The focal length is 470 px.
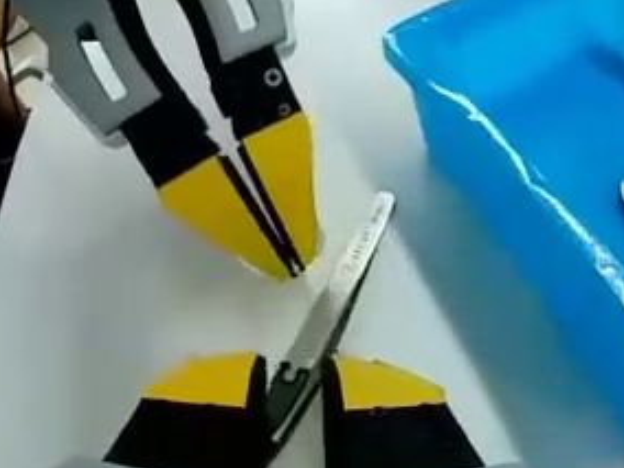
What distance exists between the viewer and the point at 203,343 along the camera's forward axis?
16.4cm

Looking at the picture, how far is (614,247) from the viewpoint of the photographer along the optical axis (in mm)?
129

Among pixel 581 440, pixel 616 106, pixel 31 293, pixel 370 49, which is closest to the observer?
pixel 581 440

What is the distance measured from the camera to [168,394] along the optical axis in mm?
89

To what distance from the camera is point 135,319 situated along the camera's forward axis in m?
0.18

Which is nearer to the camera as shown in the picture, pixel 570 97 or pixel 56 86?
pixel 56 86

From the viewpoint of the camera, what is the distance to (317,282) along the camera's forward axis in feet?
0.54

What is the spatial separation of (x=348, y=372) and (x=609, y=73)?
170 millimetres

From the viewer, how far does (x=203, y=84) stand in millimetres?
269

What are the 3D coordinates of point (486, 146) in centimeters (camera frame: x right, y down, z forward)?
(4.8, -2.3, 11.8)

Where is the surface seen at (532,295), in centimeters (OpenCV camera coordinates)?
(6.9, 2.2, 13.5)

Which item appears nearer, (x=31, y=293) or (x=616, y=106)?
(x=616, y=106)

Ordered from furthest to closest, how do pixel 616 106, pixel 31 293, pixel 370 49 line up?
pixel 370 49, pixel 31 293, pixel 616 106

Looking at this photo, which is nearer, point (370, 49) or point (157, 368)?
point (157, 368)

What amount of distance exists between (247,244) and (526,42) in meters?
0.14

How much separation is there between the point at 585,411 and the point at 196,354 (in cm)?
12.9

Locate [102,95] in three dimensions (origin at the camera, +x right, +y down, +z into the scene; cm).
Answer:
(-6.1, -3.8, 12.1)

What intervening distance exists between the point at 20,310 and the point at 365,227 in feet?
0.58

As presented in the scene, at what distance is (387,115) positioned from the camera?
201 mm

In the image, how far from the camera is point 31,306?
0.20 metres

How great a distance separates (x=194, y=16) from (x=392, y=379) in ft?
0.38

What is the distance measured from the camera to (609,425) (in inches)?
4.10

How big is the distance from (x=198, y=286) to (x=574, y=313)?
13.4cm
